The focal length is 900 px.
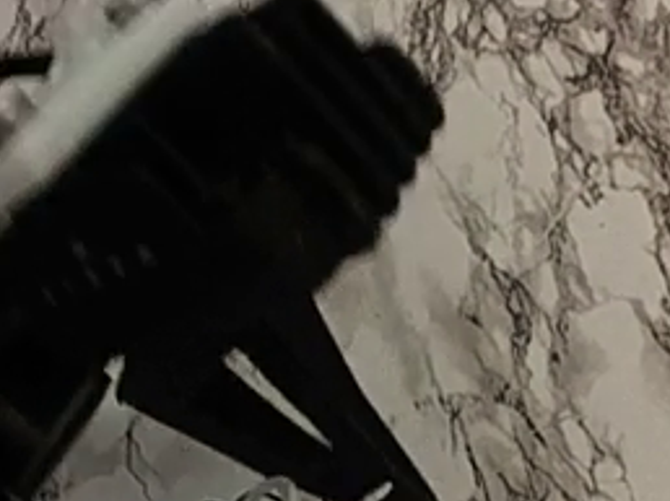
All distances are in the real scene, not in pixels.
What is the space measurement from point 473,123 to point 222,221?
347mm

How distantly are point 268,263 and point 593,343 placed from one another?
0.30 meters

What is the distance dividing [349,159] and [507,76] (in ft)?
1.19

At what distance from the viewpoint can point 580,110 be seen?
41.6 centimetres

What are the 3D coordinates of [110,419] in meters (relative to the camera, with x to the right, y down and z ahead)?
(-0.087, 0.065, 0.335)

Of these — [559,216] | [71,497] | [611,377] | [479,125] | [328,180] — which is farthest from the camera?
[479,125]

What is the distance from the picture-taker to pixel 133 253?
0.273 ft

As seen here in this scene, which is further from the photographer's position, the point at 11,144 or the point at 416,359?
the point at 416,359

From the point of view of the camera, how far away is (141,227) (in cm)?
8.0

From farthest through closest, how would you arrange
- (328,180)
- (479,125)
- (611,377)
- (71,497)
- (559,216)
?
(479,125), (559,216), (611,377), (71,497), (328,180)

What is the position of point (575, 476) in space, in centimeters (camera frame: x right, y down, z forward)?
(9.2, 8.4, 32.4)

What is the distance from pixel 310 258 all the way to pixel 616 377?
293mm

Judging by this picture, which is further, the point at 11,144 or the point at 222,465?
the point at 222,465

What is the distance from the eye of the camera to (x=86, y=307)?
0.305ft

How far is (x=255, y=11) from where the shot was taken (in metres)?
0.08

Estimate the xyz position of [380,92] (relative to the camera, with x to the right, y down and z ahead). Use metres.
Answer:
(0.005, -0.016, 0.089)

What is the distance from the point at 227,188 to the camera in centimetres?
7.8

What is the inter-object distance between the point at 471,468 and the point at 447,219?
111 mm

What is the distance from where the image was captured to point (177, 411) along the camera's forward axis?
7.84 inches

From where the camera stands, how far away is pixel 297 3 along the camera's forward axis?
0.09 m

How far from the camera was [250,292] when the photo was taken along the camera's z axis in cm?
8.2

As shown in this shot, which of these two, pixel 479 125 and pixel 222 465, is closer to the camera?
pixel 222 465

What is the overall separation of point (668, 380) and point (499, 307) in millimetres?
76
